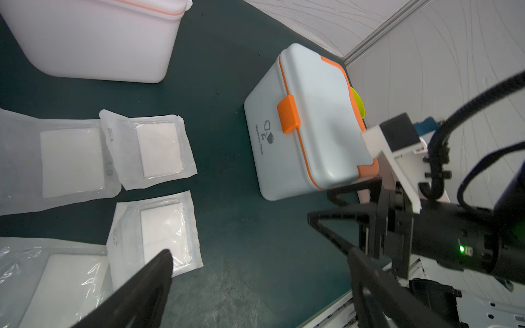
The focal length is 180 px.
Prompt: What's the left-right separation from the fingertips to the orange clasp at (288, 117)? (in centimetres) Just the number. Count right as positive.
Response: 4.2

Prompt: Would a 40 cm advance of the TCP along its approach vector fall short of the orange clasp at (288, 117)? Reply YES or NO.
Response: NO

